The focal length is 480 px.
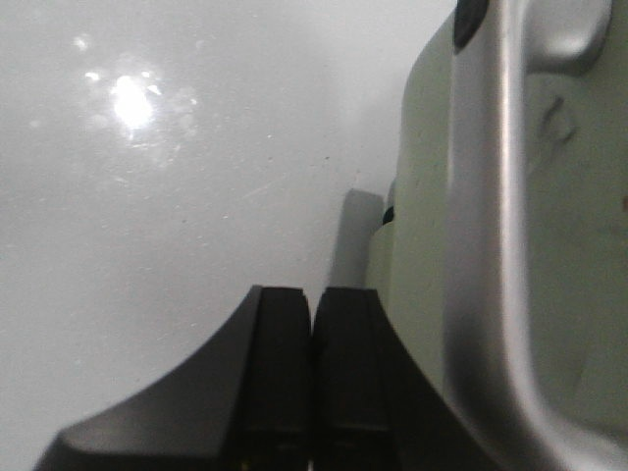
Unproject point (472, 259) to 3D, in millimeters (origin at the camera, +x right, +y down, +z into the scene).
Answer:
(38, 11, 118)

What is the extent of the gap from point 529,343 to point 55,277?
24.8cm

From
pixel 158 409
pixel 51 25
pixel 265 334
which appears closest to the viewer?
pixel 158 409

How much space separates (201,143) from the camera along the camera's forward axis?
32.3 cm

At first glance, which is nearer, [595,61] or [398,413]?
[398,413]

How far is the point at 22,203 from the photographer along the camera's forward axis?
270 mm

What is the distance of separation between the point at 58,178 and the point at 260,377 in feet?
0.812

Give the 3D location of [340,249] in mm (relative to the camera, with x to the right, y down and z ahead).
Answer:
(18, 26, 343)

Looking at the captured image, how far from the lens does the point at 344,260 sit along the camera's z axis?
13.48 inches

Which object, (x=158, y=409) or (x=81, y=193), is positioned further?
(x=81, y=193)

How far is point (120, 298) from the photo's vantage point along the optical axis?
27.7cm

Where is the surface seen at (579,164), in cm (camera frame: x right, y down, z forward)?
(8.0, -1.5, 14.7)

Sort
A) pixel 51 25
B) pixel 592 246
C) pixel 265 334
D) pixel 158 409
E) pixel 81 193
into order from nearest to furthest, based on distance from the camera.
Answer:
pixel 158 409, pixel 265 334, pixel 592 246, pixel 81 193, pixel 51 25

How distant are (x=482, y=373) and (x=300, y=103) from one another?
0.941 feet

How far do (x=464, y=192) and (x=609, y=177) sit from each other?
0.146 feet

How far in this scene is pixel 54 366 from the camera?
10.04 inches

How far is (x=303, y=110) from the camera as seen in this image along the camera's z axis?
14.30 inches

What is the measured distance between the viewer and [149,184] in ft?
0.988

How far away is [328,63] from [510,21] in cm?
26.4

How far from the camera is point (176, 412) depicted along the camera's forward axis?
0.069 meters

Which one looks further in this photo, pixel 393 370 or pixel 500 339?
pixel 500 339

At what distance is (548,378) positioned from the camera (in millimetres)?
133

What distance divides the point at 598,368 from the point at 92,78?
0.306 meters
